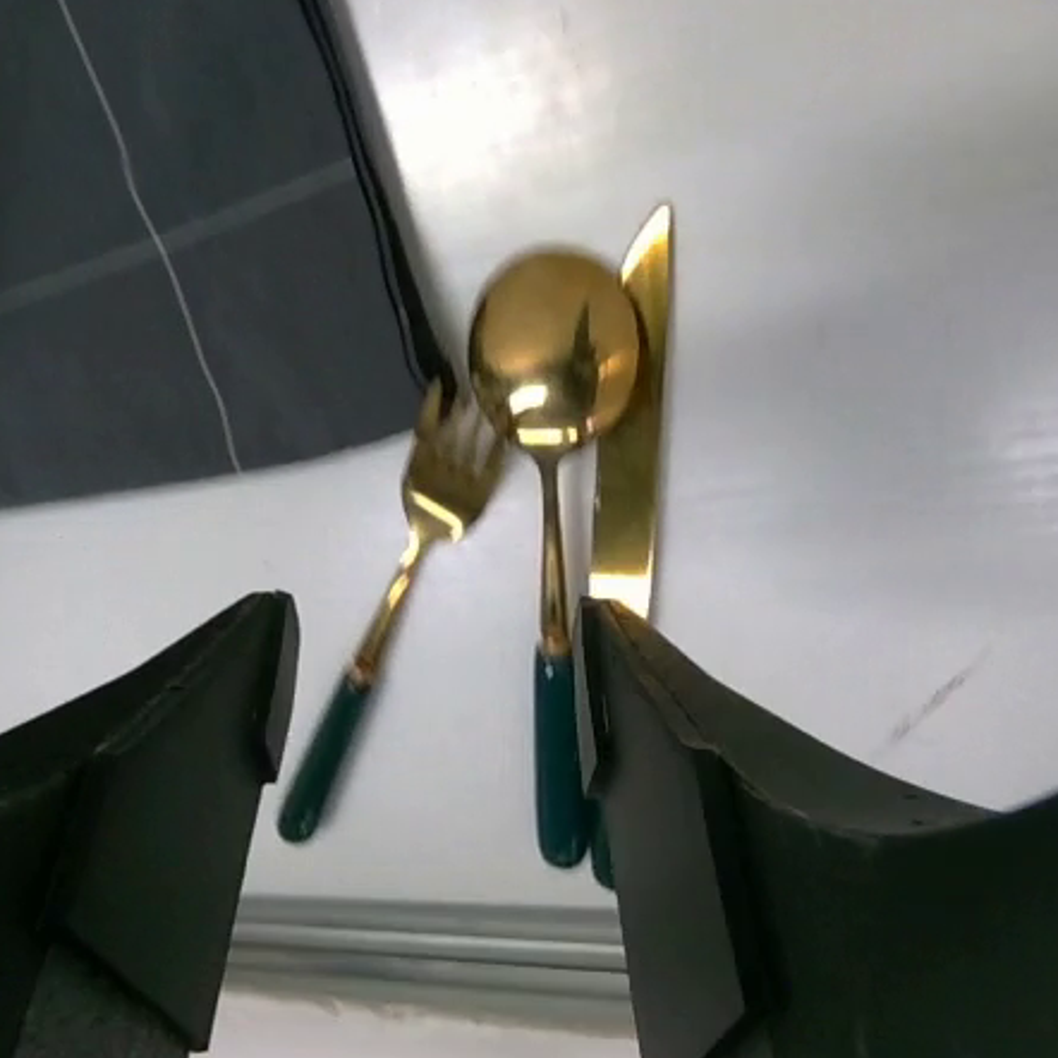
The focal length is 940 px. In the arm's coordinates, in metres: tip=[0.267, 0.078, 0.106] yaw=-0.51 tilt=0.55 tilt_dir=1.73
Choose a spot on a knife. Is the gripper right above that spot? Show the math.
Knife: at (635, 432)
Going straight down, the gripper lands at: (572, 434)
Gap right in the image ≈ 0.013 m
Gap up in the image ≈ -0.002 m
Image right, in the arm's axes = (cos(yaw), sin(yaw)) = (cos(-0.51), sin(-0.51)) = (0.873, -0.488)
Image up, in the arm's axes = (-sin(yaw), cos(yaw)) = (0.488, 0.873)
Move = gap right × image right + gap up × image up = 0.013 × (0.873, -0.488) + (-0.002) × (0.488, 0.873) = (0.010, -0.008) m
Target = tip + move = (0.267, 0.078) + (0.010, -0.008) = (0.277, 0.070) m
Distance to move = √(0.010² + (-0.008)²) = 0.013 m
Lined up (within 0.02 m)? 0.013 < 0.02, so yes
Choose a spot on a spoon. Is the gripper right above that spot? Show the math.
Spoon: at (551, 384)
Going straight down, the gripper lands at: (572, 434)
Gap right in the image ≈ -0.006 m
Gap up in the image ≈ 0.010 m
Image right, in the arm's axes = (cos(yaw), sin(yaw)) = (cos(-0.51), sin(-0.51)) = (0.873, -0.488)
Image up, in the arm's axes = (-sin(yaw), cos(yaw)) = (0.488, 0.873)
Move = gap right × image right + gap up × image up = -0.006 × (0.873, -0.488) + 0.010 × (0.488, 0.873) = (0.000, 0.012) m
Target = tip + move = (0.267, 0.078) + (0.000, 0.012) = (0.267, 0.090) m
Distance to move = √(0.000² + 0.012²) = 0.012 m
Lined up (within 0.02 m)? 0.012 < 0.02, so yes
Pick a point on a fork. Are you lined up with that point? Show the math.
Fork: at (400, 575)
Going straight down, the gripper lands at: (572, 434)
Gap right in the image ≈ -0.050 m
Gap up in the image ≈ -0.054 m
Image right, in the arm's axes = (cos(yaw), sin(yaw)) = (cos(-0.51), sin(-0.51)) = (0.873, -0.488)
Image up, in the arm's axes = (-sin(yaw), cos(yaw)) = (0.488, 0.873)
Move = gap right × image right + gap up × image up = -0.050 × (0.873, -0.488) + (-0.054) × (0.488, 0.873) = (-0.070, -0.023) m
Target = tip + move = (0.267, 0.078) + (-0.070, -0.023) = (0.197, 0.055) m
Distance to move = √((-0.070)² + (-0.023)²) = 0.074 m
Lined up (within 0.02 m)? 0.074 ≥ 0.02, so no
